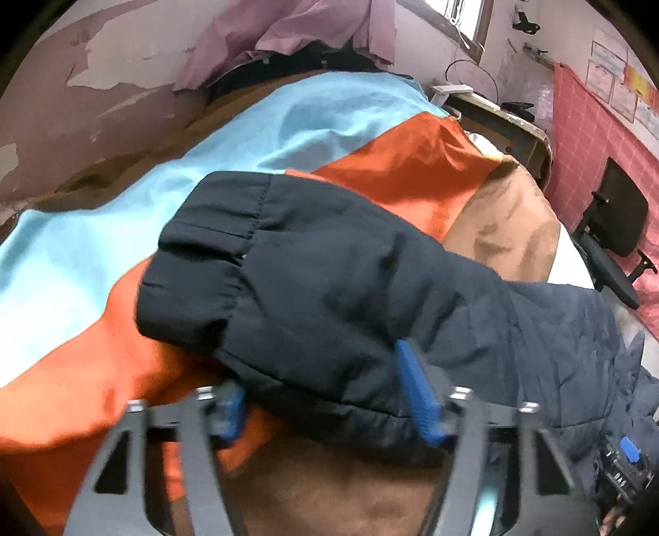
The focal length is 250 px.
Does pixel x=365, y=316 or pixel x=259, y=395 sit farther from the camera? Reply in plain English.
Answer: From the camera's viewpoint, the farther of pixel x=365, y=316 and pixel x=259, y=395 is pixel x=365, y=316.
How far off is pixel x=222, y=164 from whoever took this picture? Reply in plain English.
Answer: Pixel x=222, y=164 has a depth from the camera of 9.0 inches.
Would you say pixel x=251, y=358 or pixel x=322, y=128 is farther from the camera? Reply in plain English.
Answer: As for pixel x=251, y=358 and pixel x=322, y=128, the farther away is pixel x=322, y=128.
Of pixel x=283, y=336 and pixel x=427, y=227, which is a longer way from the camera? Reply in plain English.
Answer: In terms of distance to the camera, between pixel x=283, y=336 and pixel x=427, y=227 the larger belongs to pixel x=427, y=227.
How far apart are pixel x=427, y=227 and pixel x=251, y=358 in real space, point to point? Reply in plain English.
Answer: Between pixel x=427, y=227 and pixel x=251, y=358, the distance is 9.4 inches.
